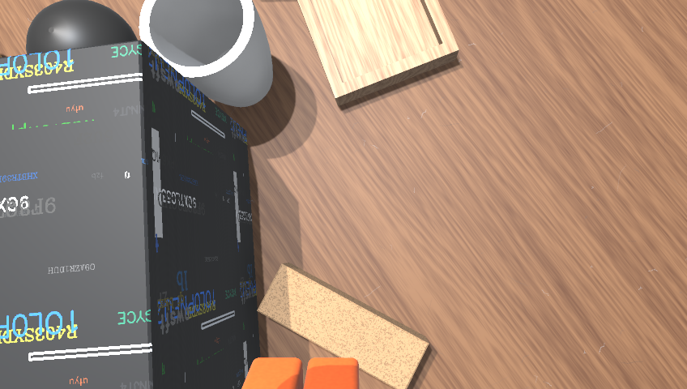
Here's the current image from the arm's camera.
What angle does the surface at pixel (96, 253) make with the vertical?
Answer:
90°.
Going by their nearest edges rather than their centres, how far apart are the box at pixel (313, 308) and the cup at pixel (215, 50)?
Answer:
91mm.
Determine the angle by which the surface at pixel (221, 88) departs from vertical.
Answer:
4°.
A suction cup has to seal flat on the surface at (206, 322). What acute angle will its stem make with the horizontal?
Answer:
0°.
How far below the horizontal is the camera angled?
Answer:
82°.
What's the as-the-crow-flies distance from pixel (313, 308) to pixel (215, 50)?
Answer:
157mm.
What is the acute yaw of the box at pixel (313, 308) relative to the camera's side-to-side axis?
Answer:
28°.
